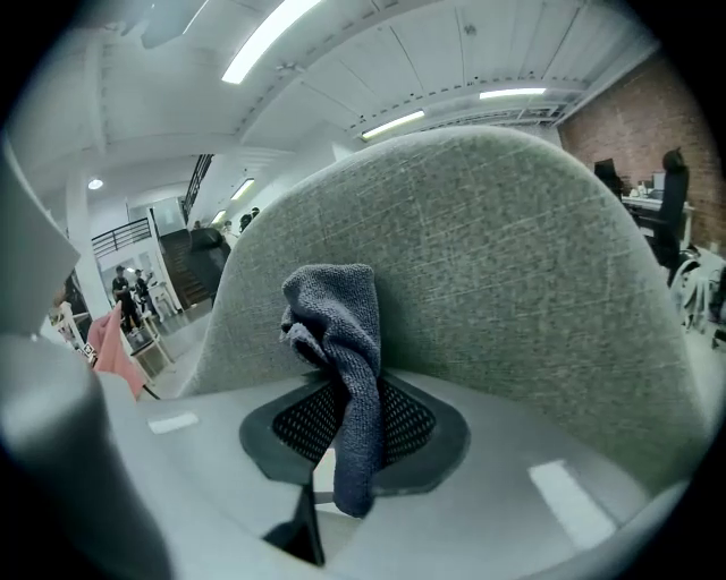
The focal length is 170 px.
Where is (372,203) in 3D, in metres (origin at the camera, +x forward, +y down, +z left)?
(0.090, -0.045, -0.007)

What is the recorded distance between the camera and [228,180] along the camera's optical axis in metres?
3.238

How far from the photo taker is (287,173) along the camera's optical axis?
10.464ft

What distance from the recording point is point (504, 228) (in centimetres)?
6.2

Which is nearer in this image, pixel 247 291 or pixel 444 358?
pixel 444 358

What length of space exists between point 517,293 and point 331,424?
120 millimetres

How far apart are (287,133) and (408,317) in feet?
12.732

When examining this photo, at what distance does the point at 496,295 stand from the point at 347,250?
0.082 metres

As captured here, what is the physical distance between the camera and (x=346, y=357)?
7.6 centimetres

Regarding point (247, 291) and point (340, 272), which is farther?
point (247, 291)

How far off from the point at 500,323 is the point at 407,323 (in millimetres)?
47

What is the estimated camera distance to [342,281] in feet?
0.302

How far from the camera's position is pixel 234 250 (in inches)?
5.27

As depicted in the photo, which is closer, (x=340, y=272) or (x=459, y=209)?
(x=459, y=209)

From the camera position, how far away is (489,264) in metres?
0.068

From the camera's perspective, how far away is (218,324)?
0.435 feet

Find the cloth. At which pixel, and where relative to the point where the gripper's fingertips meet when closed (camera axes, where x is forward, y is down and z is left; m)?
[340, 363], offset (-0.031, -0.016, 0.002)

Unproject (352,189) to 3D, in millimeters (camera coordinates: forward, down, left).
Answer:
(95, -56, 5)
